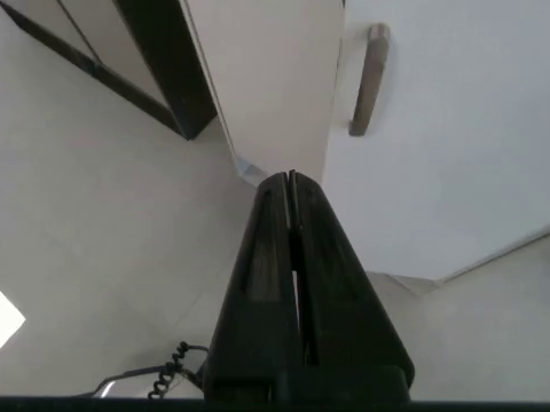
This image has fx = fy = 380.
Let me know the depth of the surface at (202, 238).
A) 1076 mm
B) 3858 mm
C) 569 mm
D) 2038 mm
A)
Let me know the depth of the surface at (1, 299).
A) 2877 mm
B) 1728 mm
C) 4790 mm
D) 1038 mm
D)
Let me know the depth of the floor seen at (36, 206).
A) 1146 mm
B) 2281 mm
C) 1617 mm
A)
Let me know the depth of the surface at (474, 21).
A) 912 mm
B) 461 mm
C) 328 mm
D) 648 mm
C)
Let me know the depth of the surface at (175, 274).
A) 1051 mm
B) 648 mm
A)
